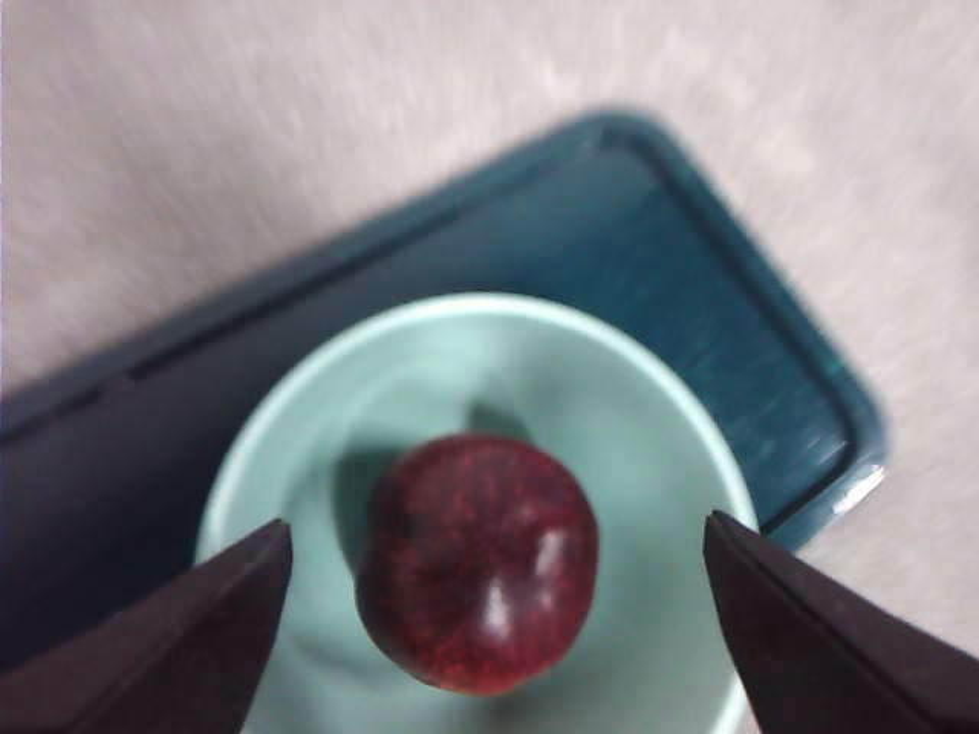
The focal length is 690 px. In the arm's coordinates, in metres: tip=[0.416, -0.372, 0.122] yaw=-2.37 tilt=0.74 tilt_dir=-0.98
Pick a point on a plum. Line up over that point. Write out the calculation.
Plum: at (478, 561)
Where the gripper would land: (485, 552)
Error right in the picture ≈ -0.001 m
Error up in the picture ≈ -0.001 m
Picture right, in the arm's axes = (cos(yaw), sin(yaw)) = (cos(-2.37), sin(-2.37)) = (-0.717, -0.697)
Picture up, in the arm's axes = (-sin(yaw), cos(yaw)) = (0.697, -0.717)
Move = error right × picture right + error up × picture up = -0.001 × (-0.717, -0.697) + (-0.001) × (0.697, -0.717) = (0.000, 0.001) m
Goal = tip + move = (0.416, -0.372) + (0.000, 0.001) = (0.416, -0.371) m
Length of the move = √(0.000² + 0.001²) = 0.001 m
Lined up before moving (within 0.02 m)? 0.001 < 0.02, so yes
